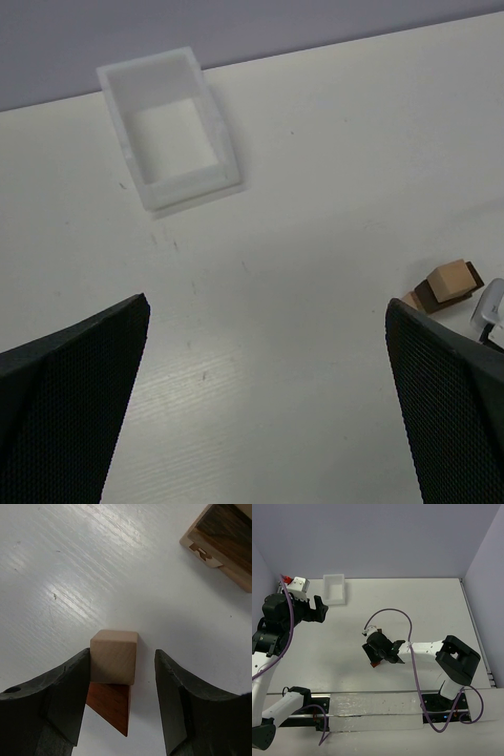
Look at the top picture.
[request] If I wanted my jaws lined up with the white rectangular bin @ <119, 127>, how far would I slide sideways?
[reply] Left 18.5 centimetres
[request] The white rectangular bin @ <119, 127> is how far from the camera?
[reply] ~47.3 centimetres
